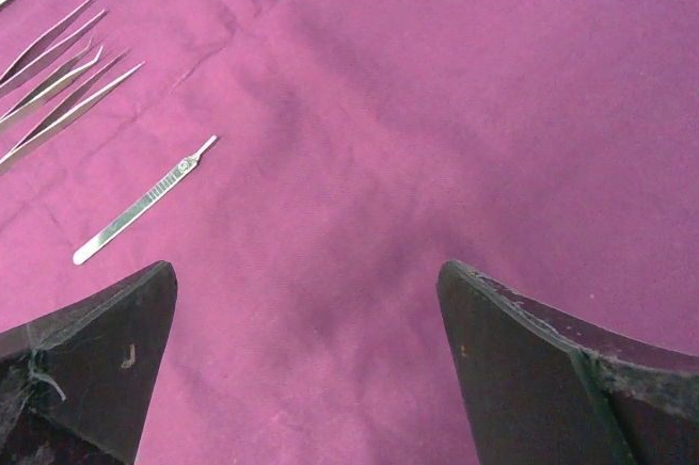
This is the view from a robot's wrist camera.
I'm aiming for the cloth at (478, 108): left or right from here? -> right
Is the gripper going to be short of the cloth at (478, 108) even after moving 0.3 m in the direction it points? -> no
